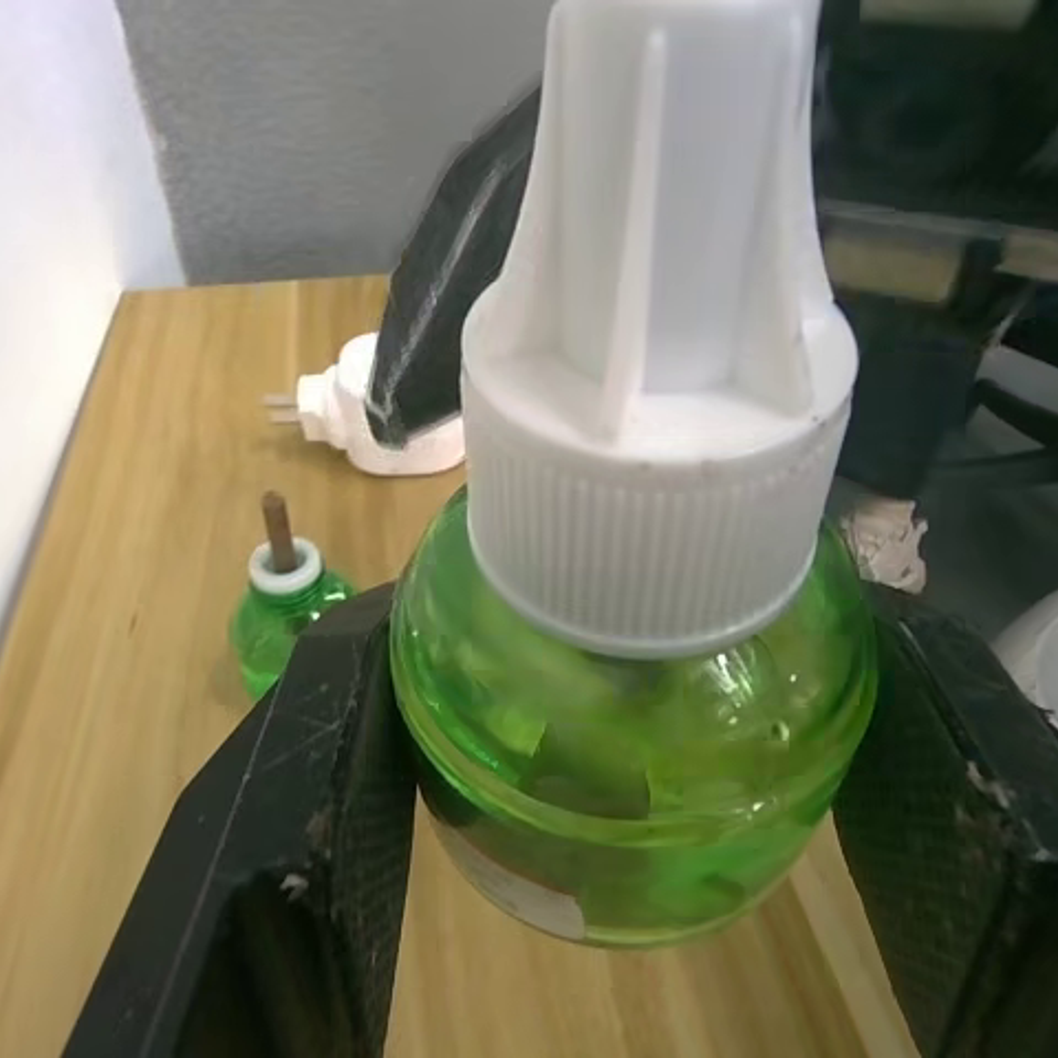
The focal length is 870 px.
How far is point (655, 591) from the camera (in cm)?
5.9
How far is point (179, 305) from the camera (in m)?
0.461
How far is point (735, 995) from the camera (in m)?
0.215
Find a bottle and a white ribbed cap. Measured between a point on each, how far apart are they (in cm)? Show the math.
Bottle: at (633, 638), depth ≈ 6.1 cm
White ribbed cap: at (662, 351), depth ≈ 5.5 cm
Gap in the image plane ≈ 1.9 cm
Depth gap = 6.1 − 5.5 = 0.6 cm
Total distance = √(gap in the image plane² + depth gap²) = √(1.9² + 0.6²) = 2.0 cm
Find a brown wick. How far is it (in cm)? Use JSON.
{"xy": [274, 508], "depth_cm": 23.8}
